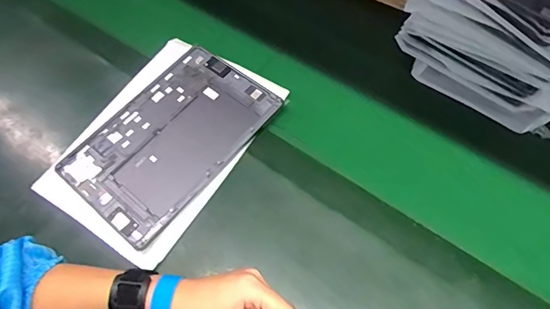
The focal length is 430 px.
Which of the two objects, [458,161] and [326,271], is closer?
[326,271]

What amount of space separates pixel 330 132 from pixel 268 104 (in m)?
0.187

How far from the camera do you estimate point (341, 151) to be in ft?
2.368

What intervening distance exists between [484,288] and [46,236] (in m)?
0.483

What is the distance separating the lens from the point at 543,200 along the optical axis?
1.801 ft

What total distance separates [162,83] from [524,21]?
0.432 metres

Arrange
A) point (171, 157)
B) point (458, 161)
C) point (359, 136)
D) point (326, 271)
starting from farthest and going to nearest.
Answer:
point (359, 136) → point (458, 161) → point (171, 157) → point (326, 271)

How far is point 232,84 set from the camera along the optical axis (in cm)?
58.0

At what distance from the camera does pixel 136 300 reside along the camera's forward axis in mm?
400

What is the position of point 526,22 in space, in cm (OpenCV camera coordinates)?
(25.0, -13.1, 42.9)

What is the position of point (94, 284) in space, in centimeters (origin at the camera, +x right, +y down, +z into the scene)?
(-17.3, 12.4, 41.2)

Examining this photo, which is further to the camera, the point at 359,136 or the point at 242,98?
the point at 359,136

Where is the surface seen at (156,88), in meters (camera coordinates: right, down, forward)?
(-0.160, -0.089, 0.582)

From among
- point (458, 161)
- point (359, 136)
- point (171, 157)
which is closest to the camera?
point (171, 157)

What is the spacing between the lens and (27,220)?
1.726 feet

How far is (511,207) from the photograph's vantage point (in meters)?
0.580

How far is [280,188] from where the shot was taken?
0.509 meters

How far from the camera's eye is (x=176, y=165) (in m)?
0.527

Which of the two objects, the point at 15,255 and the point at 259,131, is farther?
the point at 259,131

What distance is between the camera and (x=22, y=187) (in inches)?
21.20

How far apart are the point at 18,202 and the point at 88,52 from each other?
0.242 meters

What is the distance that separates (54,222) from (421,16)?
0.497m

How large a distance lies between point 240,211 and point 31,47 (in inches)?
17.03
